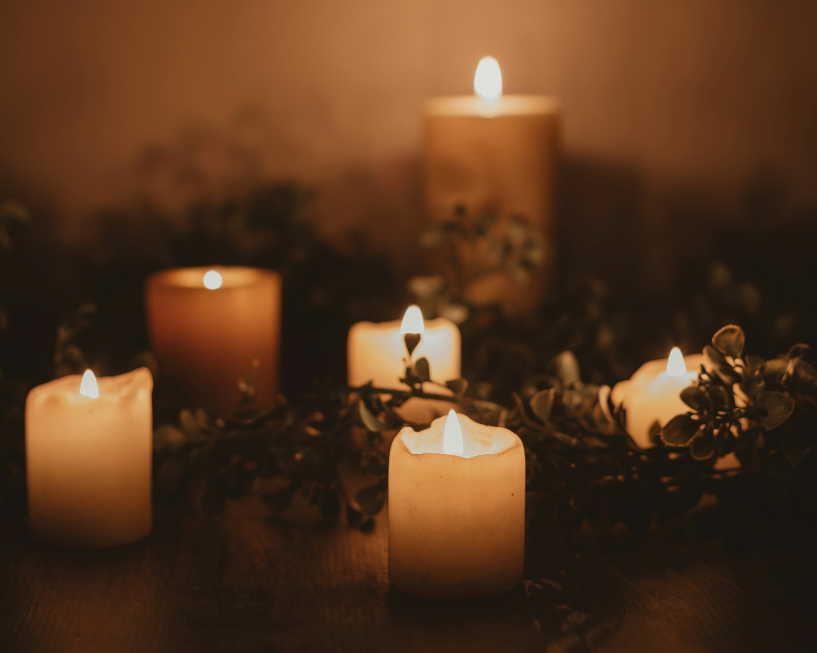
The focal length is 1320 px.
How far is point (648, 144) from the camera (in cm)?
79.4
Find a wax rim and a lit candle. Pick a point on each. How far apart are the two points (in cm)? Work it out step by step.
Wax rim: at (226, 273), depth ≈ 72.1 cm
Lit candle: at (494, 167), depth ≈ 71.0 cm
Offset across the image ≈ 15.7 cm
Depth offset = 72.1 - 71.0 = 1.1 cm
Distance = √(offset across the image² + depth offset²) = √(15.7² + 1.1²) = 15.7 cm
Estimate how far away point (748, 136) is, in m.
0.79
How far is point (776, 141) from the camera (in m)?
0.79
